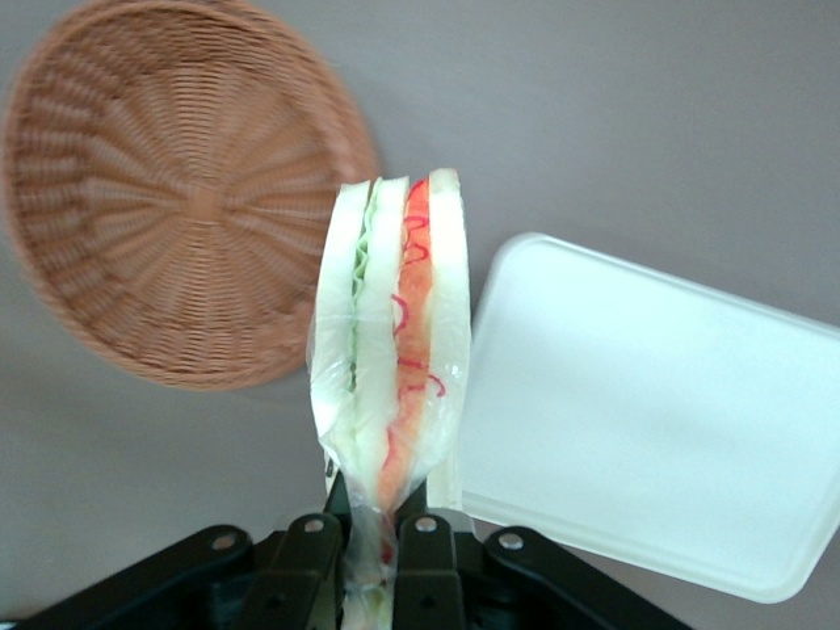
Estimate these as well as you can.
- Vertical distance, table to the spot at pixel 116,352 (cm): 5.3
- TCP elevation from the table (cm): 28.8
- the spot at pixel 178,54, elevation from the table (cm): 2.2
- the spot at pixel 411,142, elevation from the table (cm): 0.0
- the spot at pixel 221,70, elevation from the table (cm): 1.6
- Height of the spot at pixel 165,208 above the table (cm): 1.5
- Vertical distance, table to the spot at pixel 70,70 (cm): 4.3
